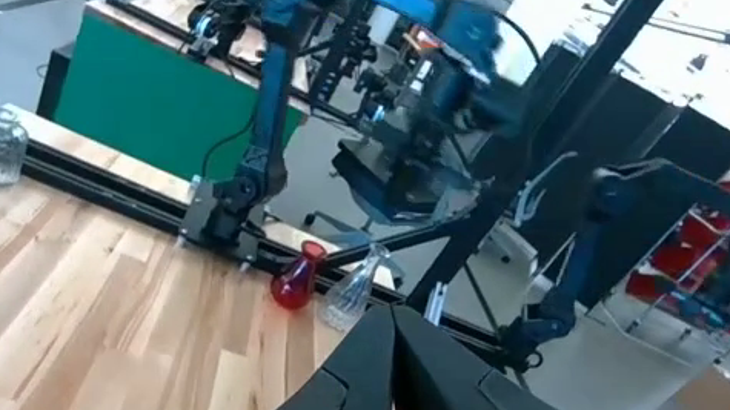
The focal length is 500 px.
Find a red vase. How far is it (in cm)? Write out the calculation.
Position in the image: (291, 286)
Edge pixels: (282, 306), (314, 243)
Apparent size = √((314 − 282)² + (306 − 243)²) = 71 px
Actual size ≈ 11.0 cm
Distance = focal length × actual size / apparent size = 500 × 11.0 / 71 = 77.5 cm
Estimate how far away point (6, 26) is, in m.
3.189
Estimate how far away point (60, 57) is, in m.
1.994
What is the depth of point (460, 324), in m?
0.961
